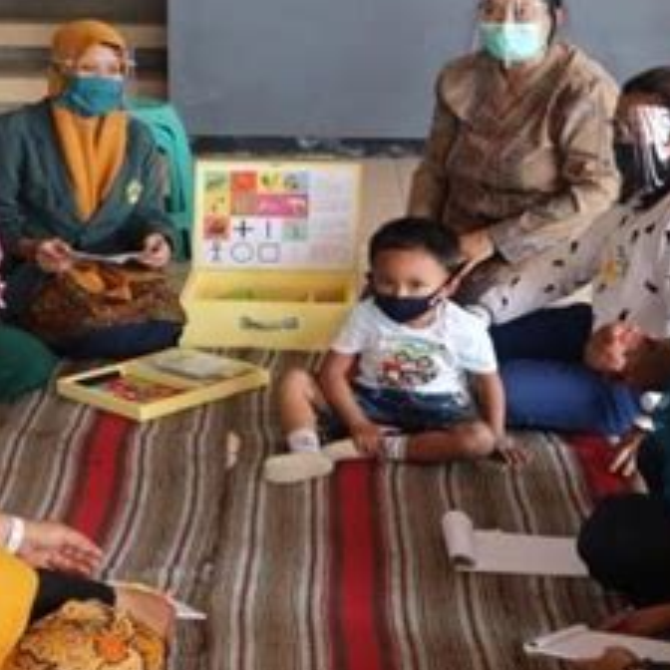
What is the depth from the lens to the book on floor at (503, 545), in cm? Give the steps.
Opposite edges: (442, 535), (587, 570)
True size parallel to the image plane: about 24.5 cm
Apparent size = sqrt((587 - 442)^2 + (570 - 535)^2) = 149 px
Focal length: about 1490 px
Distance from the camera = focal length * true size / apparent size = 1490 * 24.5 / 149 = 245.0 cm
